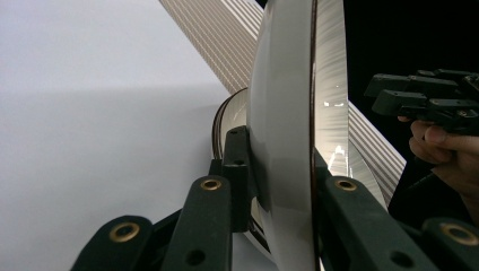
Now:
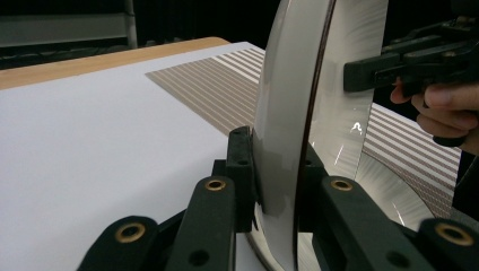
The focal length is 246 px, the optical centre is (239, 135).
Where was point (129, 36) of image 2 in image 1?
out of view
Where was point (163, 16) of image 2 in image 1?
out of view
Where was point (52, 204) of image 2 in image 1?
out of view
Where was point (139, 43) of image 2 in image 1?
out of view
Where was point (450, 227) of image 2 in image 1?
on the gripper
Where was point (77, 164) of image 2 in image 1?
[24, 19]
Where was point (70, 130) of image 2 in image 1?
out of view
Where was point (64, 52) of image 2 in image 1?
out of view
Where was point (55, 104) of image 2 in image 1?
out of view
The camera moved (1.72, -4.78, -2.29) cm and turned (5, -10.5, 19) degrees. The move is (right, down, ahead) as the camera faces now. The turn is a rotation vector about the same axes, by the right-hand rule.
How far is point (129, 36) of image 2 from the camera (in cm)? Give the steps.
Match in image 1: out of view, so can't triangulate
Depth by eye ≈ 163.5 cm
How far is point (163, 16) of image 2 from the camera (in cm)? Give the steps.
Match in image 1: out of view, so can't triangulate
Depth by eye ≈ 175.8 cm
